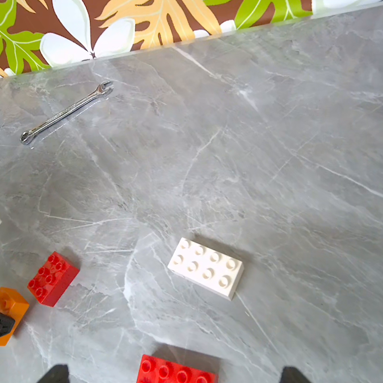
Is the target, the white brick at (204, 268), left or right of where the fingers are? right
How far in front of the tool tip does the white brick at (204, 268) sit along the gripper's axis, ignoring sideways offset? 0.142 meters
